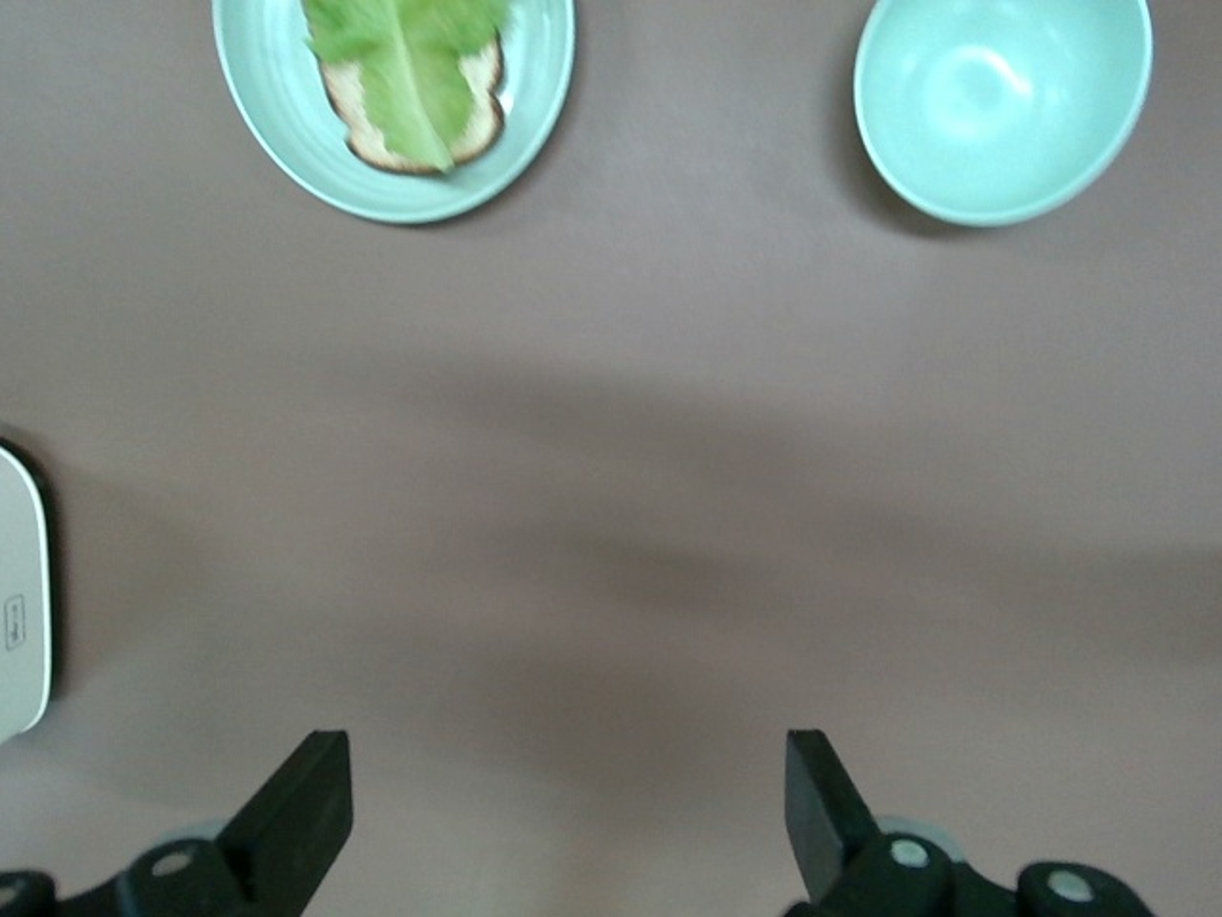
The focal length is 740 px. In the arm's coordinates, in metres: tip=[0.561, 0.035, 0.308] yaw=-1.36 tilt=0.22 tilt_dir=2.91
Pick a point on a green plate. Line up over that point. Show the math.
Green plate: at (270, 65)
Going straight down, the gripper lands at: (648, 422)
Error right in the image ≈ -0.215 m
Error up in the image ≈ 0.210 m
Image right, in the arm's axes = (cos(yaw), sin(yaw)) = (cos(-1.36), sin(-1.36)) = (0.209, -0.978)
Image up, in the arm's axes = (-sin(yaw), cos(yaw)) = (0.978, 0.209)
Move = error right × image right + error up × image up = -0.215 × (0.209, -0.978) + 0.210 × (0.978, 0.209) = (0.160, 0.254) m
Goal = tip + move = (0.561, 0.035) + (0.160, 0.254) = (0.721, 0.289) m
Distance to move = √(0.160² + 0.254²) = 0.300 m
Lined up already (within 0.02 m)? 0.300 ≥ 0.02, so no
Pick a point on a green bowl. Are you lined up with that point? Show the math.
Green bowl: at (995, 104)
Going straight down, the gripper lands at: (648, 422)
Error right in the image ≈ 0.187 m
Error up in the image ≈ 0.178 m
Image right, in the arm's axes = (cos(yaw), sin(yaw)) = (cos(-1.36), sin(-1.36)) = (0.209, -0.978)
Image up, in the arm's axes = (-sin(yaw), cos(yaw)) = (0.978, 0.209)
Move = error right × image right + error up × image up = 0.187 × (0.209, -0.978) + 0.178 × (0.978, 0.209) = (0.213, -0.146) m
Goal = tip + move = (0.561, 0.035) + (0.213, -0.146) = (0.774, -0.111) m
Distance to move = √(0.213² + (-0.146)²) = 0.258 m
Lined up (within 0.02 m)? 0.258 ≥ 0.02, so no
